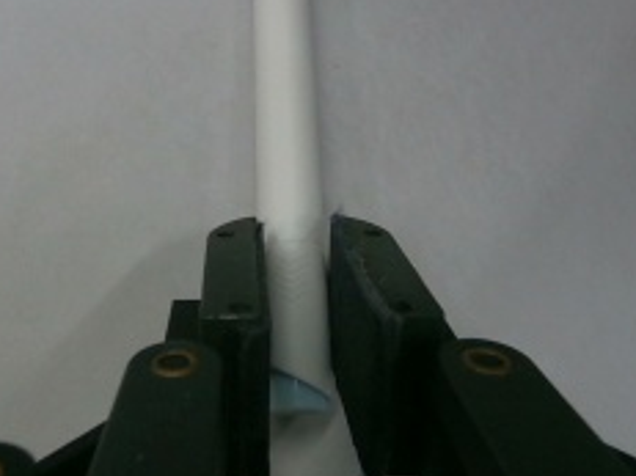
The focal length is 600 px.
The stick at pixel <282, 72> sits five inches from the camera.
From the point at <136, 86> to the point at <469, 218> it is three inches.
Comparing the point at <136, 86> with the point at <403, 367>, the nearer to the camera is the point at <403, 367>.
